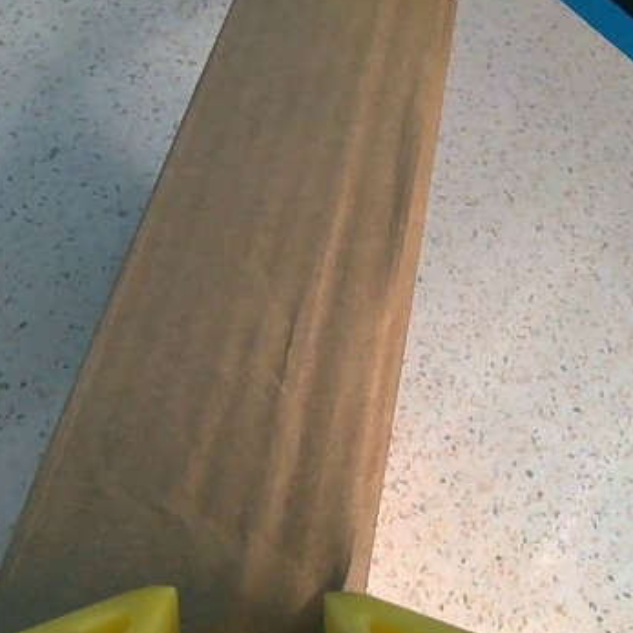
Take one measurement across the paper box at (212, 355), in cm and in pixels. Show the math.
Physical size ≈ 5.3 cm
Edges: (99, 327), (394, 402)
Size in the image = √((394 − 99)² + (402 − 327)²) = 304 px
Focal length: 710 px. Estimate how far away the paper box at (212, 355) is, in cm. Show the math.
Depth = focal length × physical size / size in the image = 710 × 5.3 / 304 = 12.4 cm
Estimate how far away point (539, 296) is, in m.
0.38
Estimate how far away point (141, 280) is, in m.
0.13
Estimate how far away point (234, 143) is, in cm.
14.9
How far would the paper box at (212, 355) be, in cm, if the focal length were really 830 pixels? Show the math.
Depth = focal length × physical size / size in the image = 830 × 5.3 / 304 = 14.5 cm
